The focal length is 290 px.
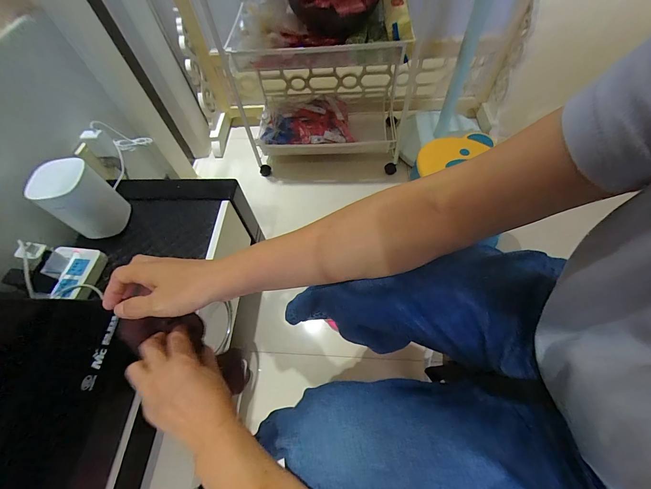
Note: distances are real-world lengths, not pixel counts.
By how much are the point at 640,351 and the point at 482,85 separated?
1.05 metres

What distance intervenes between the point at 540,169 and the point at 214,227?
1.786 ft

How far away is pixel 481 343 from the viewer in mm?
371

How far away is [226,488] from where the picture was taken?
246mm

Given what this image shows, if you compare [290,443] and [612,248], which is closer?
[612,248]

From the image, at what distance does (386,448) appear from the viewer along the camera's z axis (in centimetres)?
24.9

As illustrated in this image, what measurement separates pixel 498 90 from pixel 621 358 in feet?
3.33

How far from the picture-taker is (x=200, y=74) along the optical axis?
0.91 m

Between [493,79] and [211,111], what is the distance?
965mm

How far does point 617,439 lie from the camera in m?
0.20

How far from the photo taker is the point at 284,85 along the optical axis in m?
0.98

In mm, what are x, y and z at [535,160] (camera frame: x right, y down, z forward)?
(175, -70, 244)

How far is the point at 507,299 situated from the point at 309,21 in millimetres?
709

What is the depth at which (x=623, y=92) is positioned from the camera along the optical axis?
0.19 metres

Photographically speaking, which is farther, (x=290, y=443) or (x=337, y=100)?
(x=337, y=100)

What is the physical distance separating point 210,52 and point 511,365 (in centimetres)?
105.6

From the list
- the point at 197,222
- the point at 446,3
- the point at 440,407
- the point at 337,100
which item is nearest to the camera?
the point at 440,407

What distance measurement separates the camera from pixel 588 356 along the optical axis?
238 millimetres

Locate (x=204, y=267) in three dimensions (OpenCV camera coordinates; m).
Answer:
(-0.114, 0.021, 0.274)

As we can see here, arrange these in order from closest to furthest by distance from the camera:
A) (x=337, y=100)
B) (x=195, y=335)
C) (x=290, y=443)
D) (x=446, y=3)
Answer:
(x=290, y=443) < (x=195, y=335) < (x=446, y=3) < (x=337, y=100)

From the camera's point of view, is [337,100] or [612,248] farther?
[337,100]

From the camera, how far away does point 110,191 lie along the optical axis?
1.897 ft

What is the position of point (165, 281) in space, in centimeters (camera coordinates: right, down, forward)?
(-14.7, 3.4, 26.9)
